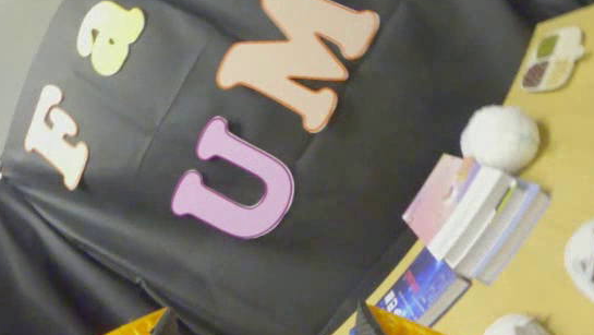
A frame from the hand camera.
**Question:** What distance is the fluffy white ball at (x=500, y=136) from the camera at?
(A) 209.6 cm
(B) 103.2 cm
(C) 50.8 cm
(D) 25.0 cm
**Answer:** C

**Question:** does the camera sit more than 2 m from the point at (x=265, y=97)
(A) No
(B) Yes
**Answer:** A

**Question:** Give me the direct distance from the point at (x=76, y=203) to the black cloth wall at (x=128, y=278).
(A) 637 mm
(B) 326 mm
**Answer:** B

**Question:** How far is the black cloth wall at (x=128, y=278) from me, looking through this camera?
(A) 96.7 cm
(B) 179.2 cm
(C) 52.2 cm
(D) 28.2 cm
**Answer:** A

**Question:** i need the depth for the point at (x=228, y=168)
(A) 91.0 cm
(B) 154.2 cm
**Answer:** A

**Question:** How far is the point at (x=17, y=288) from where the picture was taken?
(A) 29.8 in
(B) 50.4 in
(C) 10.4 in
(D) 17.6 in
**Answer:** A

